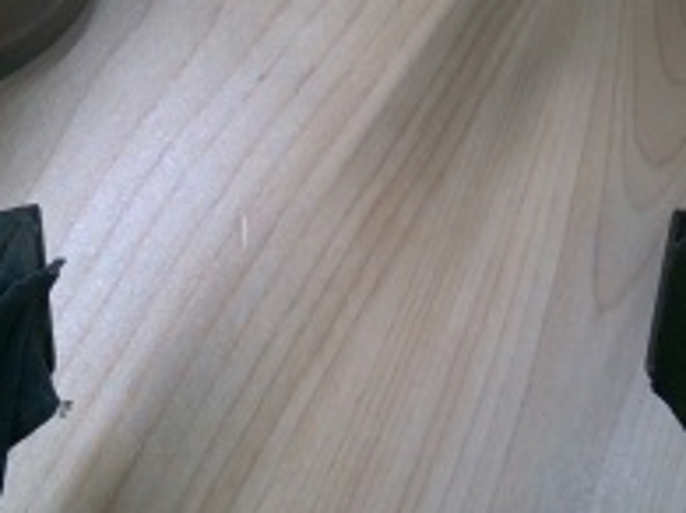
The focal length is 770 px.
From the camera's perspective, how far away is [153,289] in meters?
0.154

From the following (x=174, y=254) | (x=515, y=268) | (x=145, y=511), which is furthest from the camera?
(x=515, y=268)

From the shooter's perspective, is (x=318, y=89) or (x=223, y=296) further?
(x=318, y=89)

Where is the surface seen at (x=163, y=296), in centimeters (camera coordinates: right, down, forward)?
(-3.7, 0.8, 15.4)

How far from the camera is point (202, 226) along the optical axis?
16.2 cm

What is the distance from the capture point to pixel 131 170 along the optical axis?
0.163 metres

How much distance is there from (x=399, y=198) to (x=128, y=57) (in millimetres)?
71

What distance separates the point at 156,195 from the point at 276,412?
0.173 feet

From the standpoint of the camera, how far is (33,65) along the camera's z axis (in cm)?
16.6

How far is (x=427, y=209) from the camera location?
17.8 centimetres

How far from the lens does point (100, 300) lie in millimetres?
150

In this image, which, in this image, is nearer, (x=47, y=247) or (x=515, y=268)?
(x=47, y=247)

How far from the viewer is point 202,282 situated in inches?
6.18

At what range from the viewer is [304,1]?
0.193 m

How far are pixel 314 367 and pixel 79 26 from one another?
0.096 meters

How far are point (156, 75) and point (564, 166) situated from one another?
0.333ft

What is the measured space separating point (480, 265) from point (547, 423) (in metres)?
0.037

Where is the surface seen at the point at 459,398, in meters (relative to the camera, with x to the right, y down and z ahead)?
(0.024, 0.030, 0.162)

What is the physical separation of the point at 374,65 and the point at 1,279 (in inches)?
5.08

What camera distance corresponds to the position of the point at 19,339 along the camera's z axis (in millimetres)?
84

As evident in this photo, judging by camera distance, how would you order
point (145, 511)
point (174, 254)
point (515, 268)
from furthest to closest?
point (515, 268) → point (174, 254) → point (145, 511)

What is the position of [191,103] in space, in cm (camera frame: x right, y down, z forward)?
(-3.5, -3.5, 17.3)

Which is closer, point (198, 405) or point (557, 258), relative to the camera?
point (198, 405)
